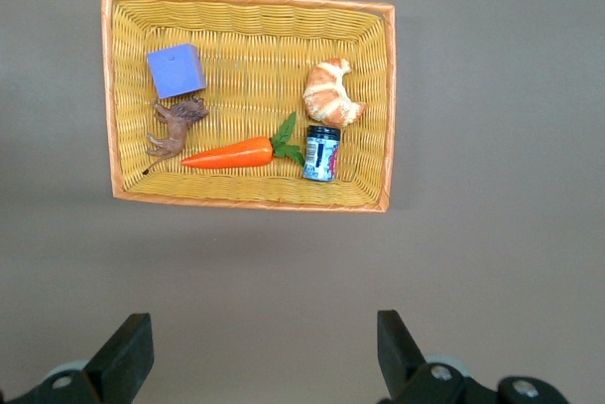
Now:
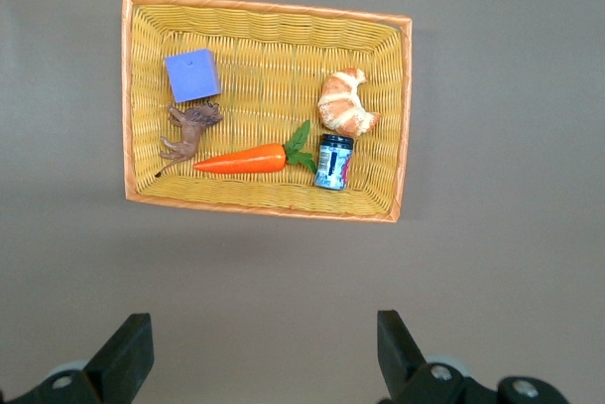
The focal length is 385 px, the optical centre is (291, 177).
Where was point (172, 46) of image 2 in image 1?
[154, 42]
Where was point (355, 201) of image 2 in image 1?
[344, 192]
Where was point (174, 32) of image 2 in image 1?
[156, 27]
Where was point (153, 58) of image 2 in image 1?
[135, 54]
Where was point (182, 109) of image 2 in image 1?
[168, 105]
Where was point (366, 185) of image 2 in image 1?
[355, 175]
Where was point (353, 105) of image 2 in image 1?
[338, 96]
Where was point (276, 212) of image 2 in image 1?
[264, 206]
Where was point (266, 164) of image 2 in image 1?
[253, 157]
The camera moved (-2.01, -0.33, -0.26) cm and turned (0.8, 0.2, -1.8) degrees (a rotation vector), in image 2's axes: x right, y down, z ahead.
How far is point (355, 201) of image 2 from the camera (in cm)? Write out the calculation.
Match in image 1: (344, 192)
Lens distortion: small
Without the rotation = (344, 192) rotated by (-0.8, -0.2, 1.8) degrees = (342, 199)
Parallax in x = 342 - 355 = -13 px
Pixels from centre = 342 - 291 = 51 px
Depth = (focal length * move right - pixels from centre * move ahead) / parallax = (385 * (-2.01) - 51 * (-0.26)) / (-13) = (-773.85 - (-13.26)) / (-13) = -760.59 / (-13) = 58.5 cm
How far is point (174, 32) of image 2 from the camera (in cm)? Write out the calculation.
Match in image 1: (156, 27)
Lens distortion: small
Without the rotation = (156, 27) rotated by (-0.8, -0.2, 1.8) degrees = (160, 29)
Parallax in x = 160 - 174 = -14 px
Pixels from centre = 160 - 291 = -131 px
Depth = (focal length * move right - pixels from centre * move ahead) / parallax = (385 * (-2.01) - (-131) * (-0.26)) / (-14) = (-773.85 - 34.06) / (-14) = -807.91 / (-14) = 57.7 cm
